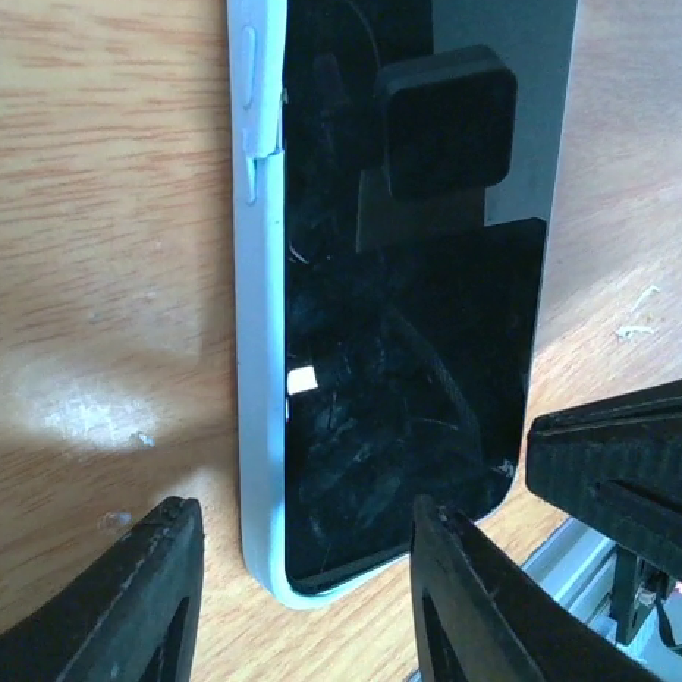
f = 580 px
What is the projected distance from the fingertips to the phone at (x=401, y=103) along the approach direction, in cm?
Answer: 3.6 centimetres
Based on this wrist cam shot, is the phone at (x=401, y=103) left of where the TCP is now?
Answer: no
